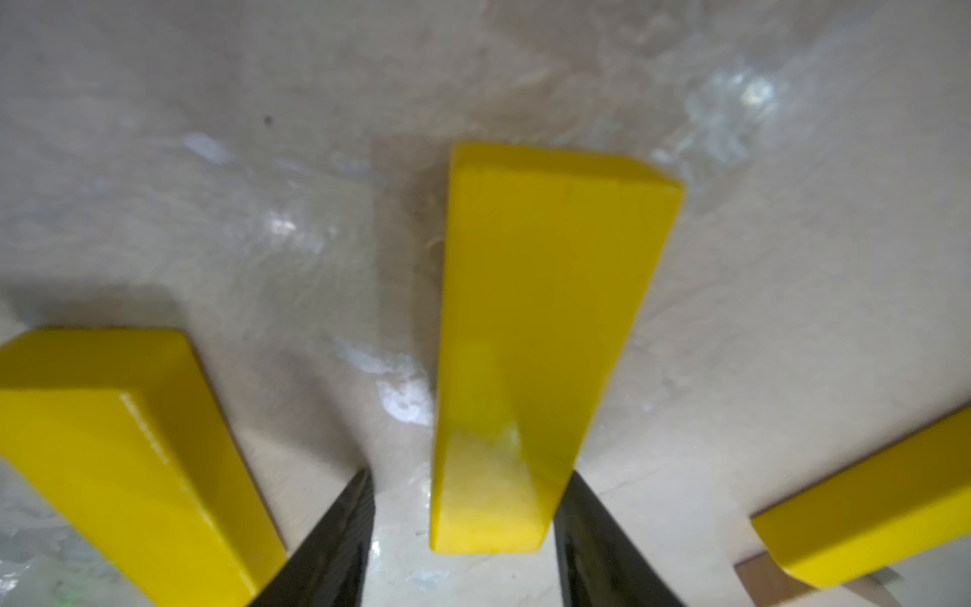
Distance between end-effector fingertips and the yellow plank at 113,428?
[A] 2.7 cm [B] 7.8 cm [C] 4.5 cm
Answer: [B] 7.8 cm
